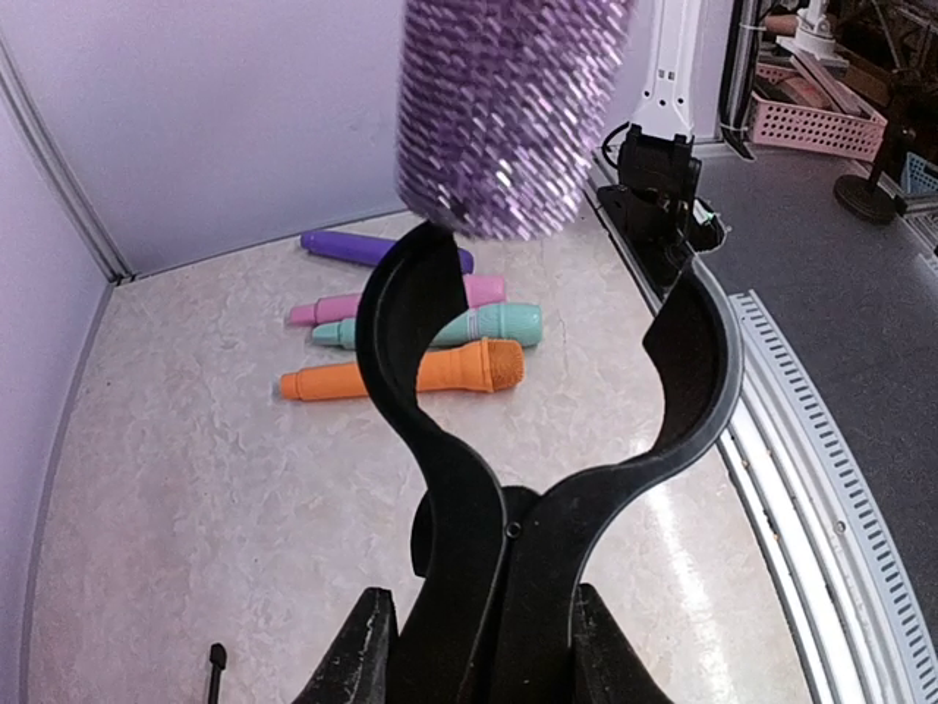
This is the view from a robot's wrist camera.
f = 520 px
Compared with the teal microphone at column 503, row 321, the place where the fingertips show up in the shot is lower.
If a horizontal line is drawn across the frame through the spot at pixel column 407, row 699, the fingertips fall above it.
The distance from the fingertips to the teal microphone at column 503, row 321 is 398 millimetres.
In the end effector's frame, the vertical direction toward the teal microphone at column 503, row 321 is down.
